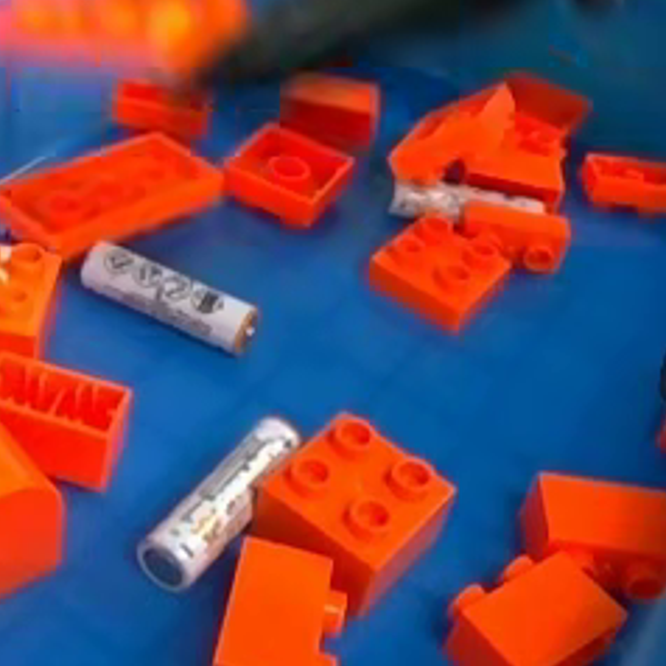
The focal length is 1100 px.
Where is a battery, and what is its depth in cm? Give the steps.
Position in the image: (211, 516)
Opposite edges: (150, 578), (294, 434)
Size in the image = √((294 - 150)² + (578 - 434)²) = 204 px
Real size ≈ 4.5 cm
Depth = focal length · real size / size in the image = 1100 · 4.5 / 204 = 24.3 cm
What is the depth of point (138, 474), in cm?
25.2
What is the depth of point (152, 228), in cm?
31.5
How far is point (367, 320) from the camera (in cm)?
29.8
